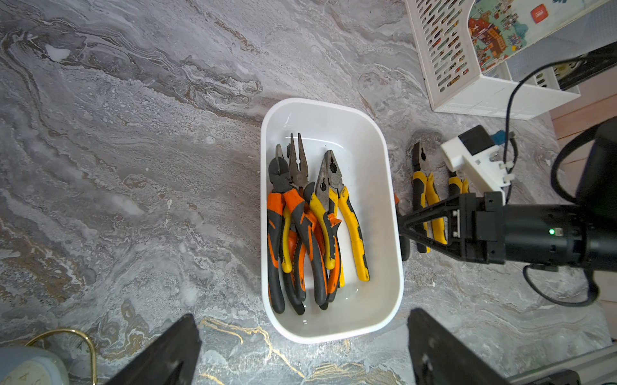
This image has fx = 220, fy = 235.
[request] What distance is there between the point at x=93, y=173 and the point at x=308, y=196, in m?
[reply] 0.232 metres
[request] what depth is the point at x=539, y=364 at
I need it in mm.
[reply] 376 millimetres
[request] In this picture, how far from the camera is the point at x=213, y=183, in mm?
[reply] 265 millimetres
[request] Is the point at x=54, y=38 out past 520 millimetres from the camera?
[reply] No
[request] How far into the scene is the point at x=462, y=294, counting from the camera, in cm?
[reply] 35.2 centimetres
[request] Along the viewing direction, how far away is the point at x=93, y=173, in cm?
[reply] 22.9 centimetres
